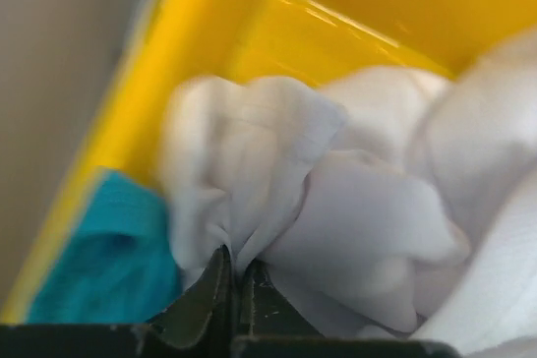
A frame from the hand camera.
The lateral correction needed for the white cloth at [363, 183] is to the right.
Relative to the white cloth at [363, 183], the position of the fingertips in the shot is lower.
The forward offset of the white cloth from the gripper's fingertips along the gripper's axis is 0.5 inches.
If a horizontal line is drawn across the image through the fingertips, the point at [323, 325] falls below it.
